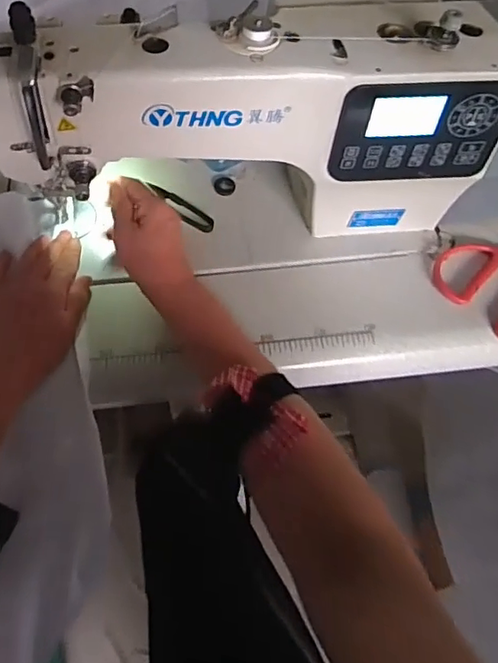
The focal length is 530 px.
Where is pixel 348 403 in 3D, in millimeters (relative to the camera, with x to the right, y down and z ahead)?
(211, 129, 1305)

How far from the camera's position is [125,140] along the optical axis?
16.69 inches

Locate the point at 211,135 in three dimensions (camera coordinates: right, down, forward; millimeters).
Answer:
(-30, -168, 428)

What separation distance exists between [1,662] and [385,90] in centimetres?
52.6

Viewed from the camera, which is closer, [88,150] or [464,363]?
[88,150]

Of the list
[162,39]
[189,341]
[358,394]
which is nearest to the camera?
[162,39]

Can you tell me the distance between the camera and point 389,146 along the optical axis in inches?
18.23

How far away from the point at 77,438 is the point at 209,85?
1.058 ft

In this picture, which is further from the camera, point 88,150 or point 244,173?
point 244,173

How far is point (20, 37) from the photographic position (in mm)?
357

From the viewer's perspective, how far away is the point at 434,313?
1.891 ft

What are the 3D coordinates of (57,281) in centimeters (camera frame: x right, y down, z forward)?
(-18.3, -5.0, 50.3)

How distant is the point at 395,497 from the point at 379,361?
27.04 inches

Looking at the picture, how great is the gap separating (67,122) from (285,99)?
18.0cm

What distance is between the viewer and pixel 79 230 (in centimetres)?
56.3

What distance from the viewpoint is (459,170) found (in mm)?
505

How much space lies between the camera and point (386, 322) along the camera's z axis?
570mm

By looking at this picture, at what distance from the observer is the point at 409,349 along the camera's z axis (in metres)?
0.571

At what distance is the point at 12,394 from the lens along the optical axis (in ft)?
1.428

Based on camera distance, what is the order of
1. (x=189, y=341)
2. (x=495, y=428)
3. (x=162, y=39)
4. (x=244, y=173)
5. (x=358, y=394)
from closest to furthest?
1. (x=162, y=39)
2. (x=189, y=341)
3. (x=244, y=173)
4. (x=495, y=428)
5. (x=358, y=394)

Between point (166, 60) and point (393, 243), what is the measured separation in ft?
1.100

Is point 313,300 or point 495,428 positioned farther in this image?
point 495,428

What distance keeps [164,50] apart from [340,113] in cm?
15.6
